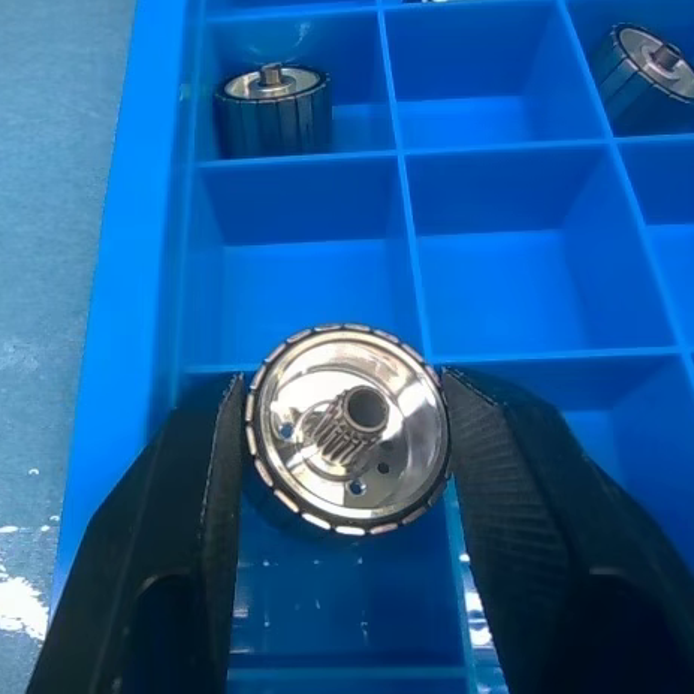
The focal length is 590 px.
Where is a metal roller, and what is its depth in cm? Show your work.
Location: (346, 416)
Edge pixels: (338, 324), (353, 535)
Size in the image = √((353 - 338)² + (535 - 324)²) = 212 px
True size ≈ 3.9 cm
Distance = focal length × true size / size in the image = 590 × 3.9 / 212 = 10.9 cm
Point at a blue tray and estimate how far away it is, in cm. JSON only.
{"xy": [479, 222], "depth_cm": 16.7}
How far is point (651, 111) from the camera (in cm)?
16.2
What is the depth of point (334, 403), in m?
0.105
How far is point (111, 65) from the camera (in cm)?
22.3
